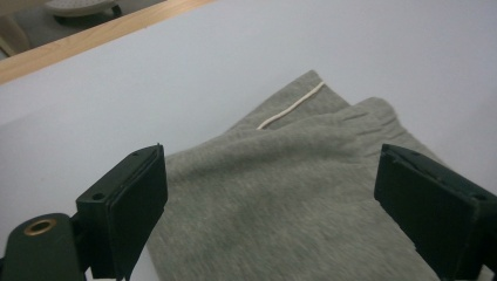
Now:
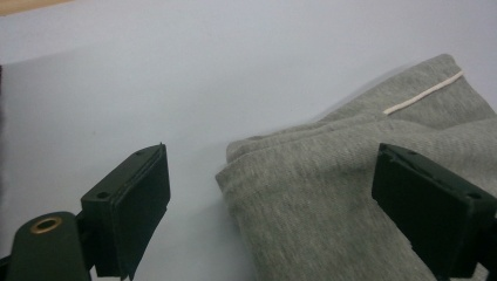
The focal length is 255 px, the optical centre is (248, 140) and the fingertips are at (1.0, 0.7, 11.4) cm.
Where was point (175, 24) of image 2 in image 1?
[110, 79]
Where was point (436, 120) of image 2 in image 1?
[309, 120]
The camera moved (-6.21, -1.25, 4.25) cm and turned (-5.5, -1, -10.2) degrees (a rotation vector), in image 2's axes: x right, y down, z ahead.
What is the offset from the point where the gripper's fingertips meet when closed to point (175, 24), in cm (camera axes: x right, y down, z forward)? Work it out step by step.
Same point in image 1: (110, 79)
Lens distortion: small
Corrected for the turn = (110, 79) rotated by (5.5, 1, 10.2) degrees = (127, 29)
Disparity in x = 127 - 175 = -48 px
Pixels from centre = 127 - 248 = -121 px
Depth = (focal length * move right - pixels from centre * move ahead) / disparity = (255 * (-6.21) - (-121) * 4.25) / (-48) = (-1583.55 - (-514.25)) / (-48) = -1069.3 / (-48) = 22.3 cm
Right of the camera ≈ -6.5 cm
Down from the camera ≈ -10.3 cm
Offset = (right, down, depth) - fingertips = (-6.5, -10.3, 22.3) - (1.0, 0.7, 11.4) = (-7.5, -11.0, 10.9) cm
Would closing now pinch that exact spot? no
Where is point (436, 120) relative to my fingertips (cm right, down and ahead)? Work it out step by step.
Same point in image 1: (309, 120)
Lens distortion: small
Corrected for the turn = (309, 120) rotated by (5.5, 1, 10.2) degrees = (319, 107)
Disparity in x = 319 - 436 = -117 px
Pixels from centre = 319 - 248 = 71 px
Depth = (focal length * move right - pixels from centre * move ahead) / disparity = (255 * (-6.21) - 71 * 4.25) / (-117) = (-1583.55 - 301.75) / (-117) = -1885.3 / (-117) = 16.1 cm
Right of the camera = (x - centre x) * depth / focal length = (436 - 248) * 16.1 / 255 = 11.9 cm
Down from the camera = (y - centre y) * depth / focal length = (120 - 140) * 16.1 / 255 = -1.3 cm
Offset = (right, down, depth) - fingertips = (11.9, -1.3, 16.1) - (1.0, 0.7, 11.4) = (10.9, -2.0, 4.7) cm
Would closing now pinch that exact spot? no
